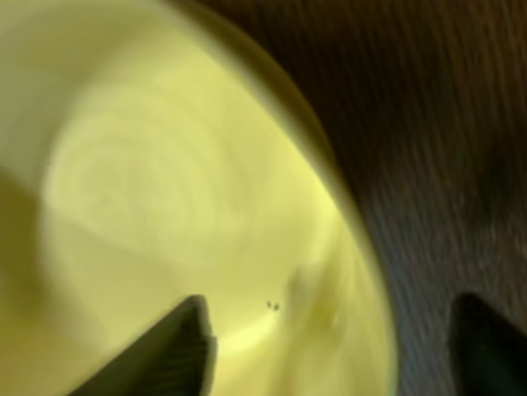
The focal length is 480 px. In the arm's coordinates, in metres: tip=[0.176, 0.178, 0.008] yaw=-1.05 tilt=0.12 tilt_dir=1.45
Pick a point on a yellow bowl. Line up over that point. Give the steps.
Yellow bowl: at (99, 172)
Spot straight below the gripper: (341, 260)
Error right in the image ≈ -0.059 m
Error up in the image ≈ 0.018 m
Image right, in the arm's axes = (cos(yaw), sin(yaw)) = (cos(-1.05), sin(-1.05)) = (0.498, -0.867)
Image up, in the arm's axes = (-sin(yaw), cos(yaw)) = (0.867, 0.498)
Move = error right × image right + error up × image up = -0.059 × (0.498, -0.867) + 0.018 × (0.867, 0.498) = (-0.014, 0.060) m
New position = tip + move = (0.176, 0.178) + (-0.014, 0.060) = (0.162, 0.238) m
Distance to move = √((-0.014)² + 0.060²) = 0.062 m
Lined up before moving (within 0.02 m)? 0.062 ≥ 0.02, so no
